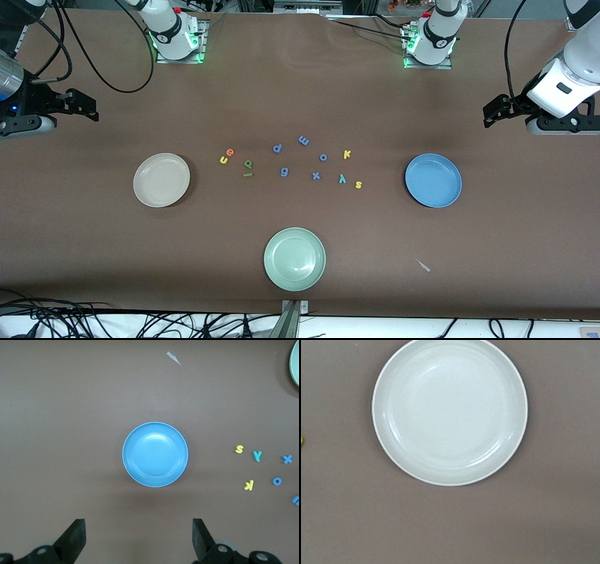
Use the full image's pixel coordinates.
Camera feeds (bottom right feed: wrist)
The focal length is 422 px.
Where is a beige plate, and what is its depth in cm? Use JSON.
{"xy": [450, 407], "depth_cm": 55.8}
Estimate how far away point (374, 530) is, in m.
0.60
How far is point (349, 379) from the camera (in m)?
0.56
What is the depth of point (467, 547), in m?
0.60
